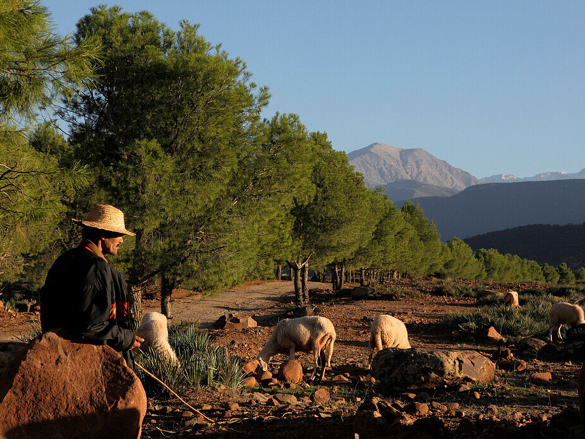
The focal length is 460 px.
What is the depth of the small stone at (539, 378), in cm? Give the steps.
Edges: (529, 378), (551, 377)
True span ~ 37.7 cm
Apparent span = sqrt((551 - 529)**2 + (378 - 377)**2) = 22 px
Distance from the camera = focal length * true span / apparent span = 460 * 37.7 / 22 = 788.3 cm
